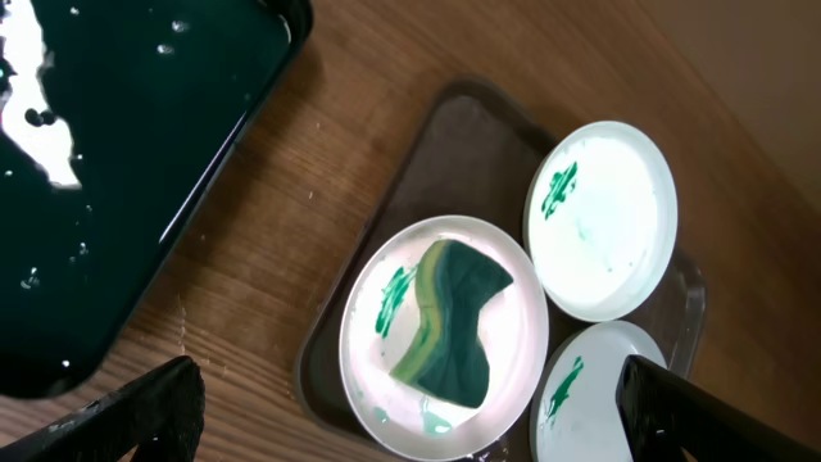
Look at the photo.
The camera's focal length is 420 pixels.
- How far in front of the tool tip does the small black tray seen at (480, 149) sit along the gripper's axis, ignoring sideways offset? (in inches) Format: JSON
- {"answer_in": 11.2}
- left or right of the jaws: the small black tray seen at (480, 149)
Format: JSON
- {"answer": "right"}
